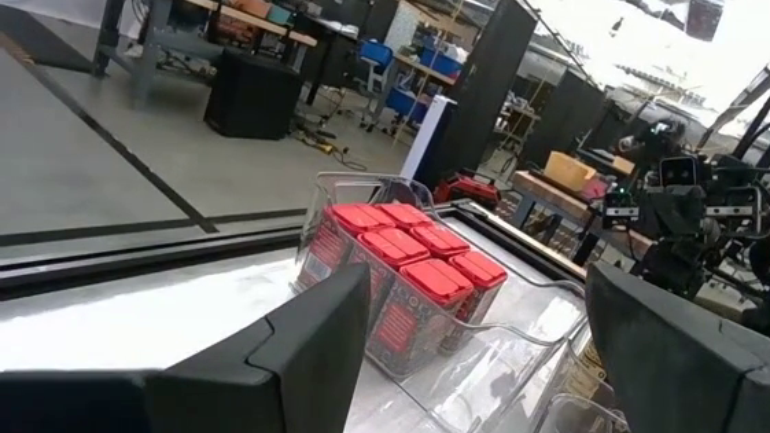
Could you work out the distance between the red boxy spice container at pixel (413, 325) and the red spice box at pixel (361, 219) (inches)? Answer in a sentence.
The distance of the red boxy spice container at pixel (413, 325) from the red spice box at pixel (361, 219) is about 4.5 in.

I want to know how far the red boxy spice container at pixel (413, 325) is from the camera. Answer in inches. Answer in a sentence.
In camera coordinates, the red boxy spice container at pixel (413, 325) has a depth of 13.6 in.

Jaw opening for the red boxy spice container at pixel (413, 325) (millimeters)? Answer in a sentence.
Width-wise, the red boxy spice container at pixel (413, 325) comes in at 58 mm.

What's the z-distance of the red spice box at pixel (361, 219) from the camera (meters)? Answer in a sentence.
In camera coordinates, the red spice box at pixel (361, 219) has a depth of 0.408 m.

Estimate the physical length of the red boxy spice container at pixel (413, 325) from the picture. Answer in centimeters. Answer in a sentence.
Measured along its longest side, the red boxy spice container at pixel (413, 325) is about 9.8 cm.

